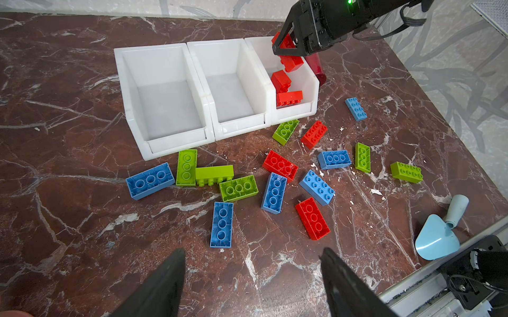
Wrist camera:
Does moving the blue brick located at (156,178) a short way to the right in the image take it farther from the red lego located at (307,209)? no
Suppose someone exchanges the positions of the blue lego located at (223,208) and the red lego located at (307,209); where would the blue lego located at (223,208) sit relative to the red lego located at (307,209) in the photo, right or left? right
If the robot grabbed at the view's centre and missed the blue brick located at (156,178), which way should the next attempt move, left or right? left
